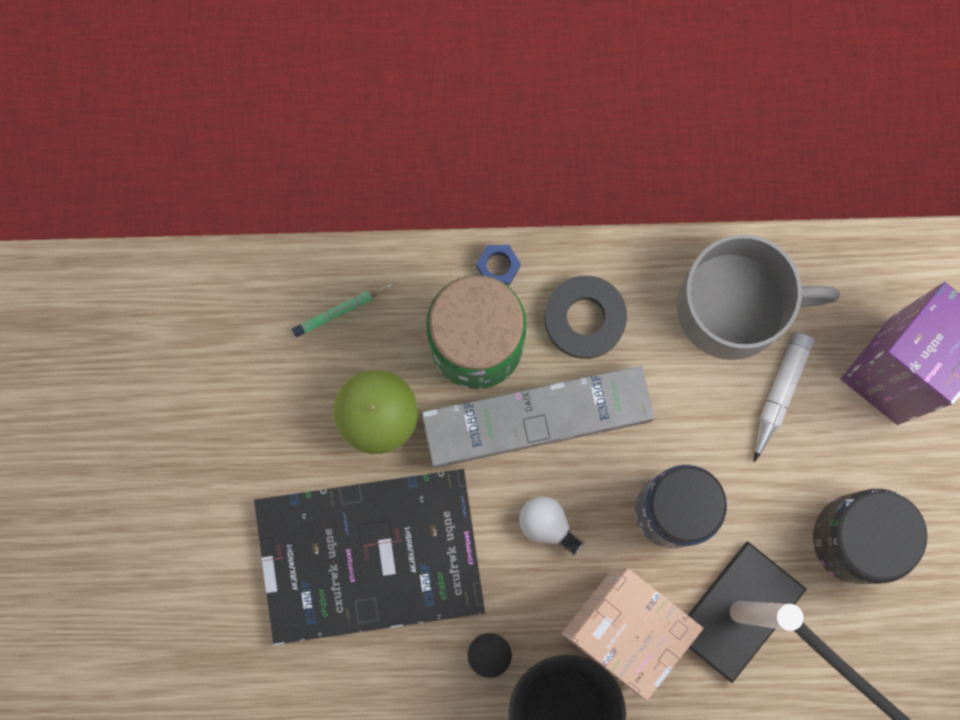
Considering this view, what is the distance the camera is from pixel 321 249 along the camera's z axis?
1.64 m

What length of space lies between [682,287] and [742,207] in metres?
0.82

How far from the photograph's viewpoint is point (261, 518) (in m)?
1.60

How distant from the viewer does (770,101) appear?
240.9 centimetres

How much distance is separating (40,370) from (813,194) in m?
1.12

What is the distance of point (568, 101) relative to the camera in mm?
2410

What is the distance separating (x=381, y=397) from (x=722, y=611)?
0.33 m

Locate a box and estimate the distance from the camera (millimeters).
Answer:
[632, 631], 1419 millimeters

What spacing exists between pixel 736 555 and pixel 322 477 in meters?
0.35

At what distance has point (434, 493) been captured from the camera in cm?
160.1

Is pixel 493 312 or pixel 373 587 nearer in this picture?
pixel 493 312

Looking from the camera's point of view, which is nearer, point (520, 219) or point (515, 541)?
point (515, 541)

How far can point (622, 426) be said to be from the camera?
5.229ft

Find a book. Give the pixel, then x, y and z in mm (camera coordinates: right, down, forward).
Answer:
(369, 556), at (-91, 162, 1596)

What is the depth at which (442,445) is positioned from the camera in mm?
1581

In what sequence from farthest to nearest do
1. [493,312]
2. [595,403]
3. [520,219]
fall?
[520,219]
[595,403]
[493,312]

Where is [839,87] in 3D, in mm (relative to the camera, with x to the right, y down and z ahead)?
(447, -339, 2411)

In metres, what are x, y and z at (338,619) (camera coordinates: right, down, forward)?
(-0.116, 0.213, 1.590)

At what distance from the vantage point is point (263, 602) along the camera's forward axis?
5.259ft
